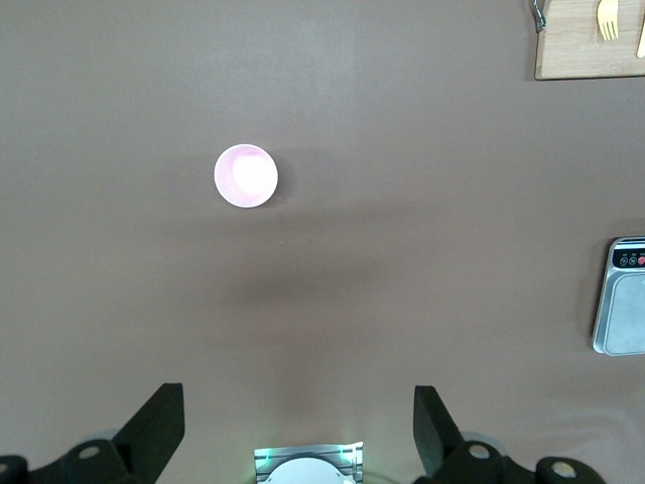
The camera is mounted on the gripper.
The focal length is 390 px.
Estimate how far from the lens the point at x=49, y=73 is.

0.502 m.

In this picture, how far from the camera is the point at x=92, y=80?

0.507 m.

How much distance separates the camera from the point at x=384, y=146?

0.555 m.

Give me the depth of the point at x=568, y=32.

0.522 m.

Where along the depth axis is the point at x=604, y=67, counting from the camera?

0.538 m.

